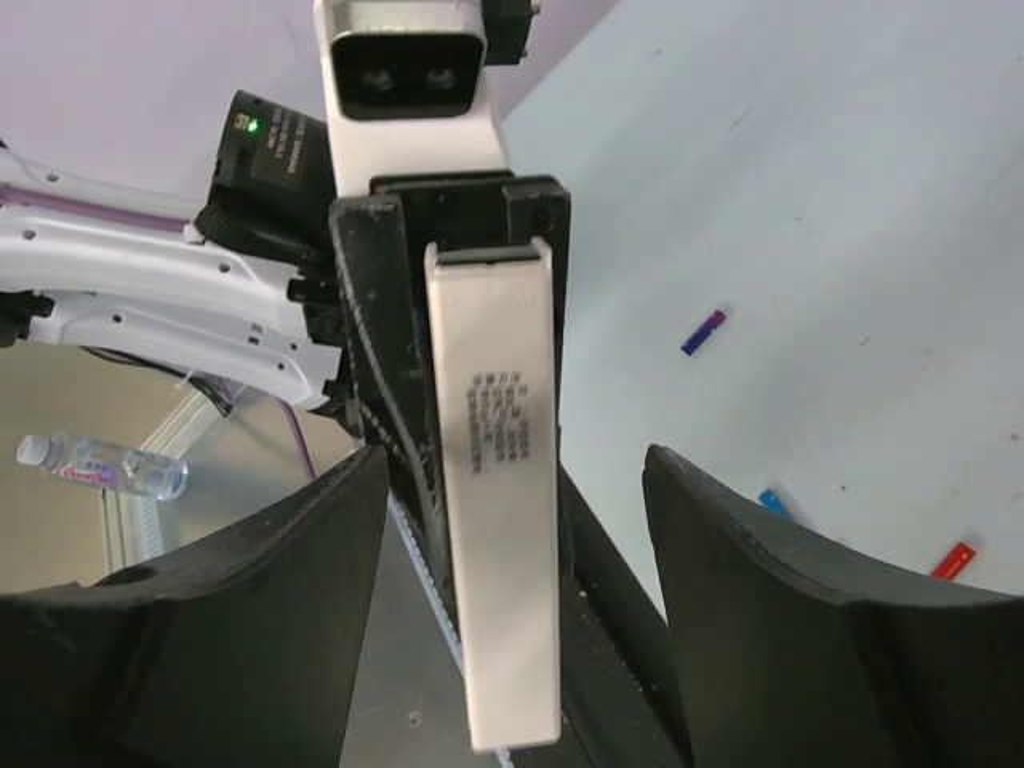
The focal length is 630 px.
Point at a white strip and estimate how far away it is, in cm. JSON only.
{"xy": [492, 304], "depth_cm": 14.5}
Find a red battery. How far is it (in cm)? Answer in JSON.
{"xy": [962, 552], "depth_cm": 36.3}
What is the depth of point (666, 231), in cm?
55.7
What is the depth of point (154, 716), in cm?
6.0
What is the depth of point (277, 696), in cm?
8.3
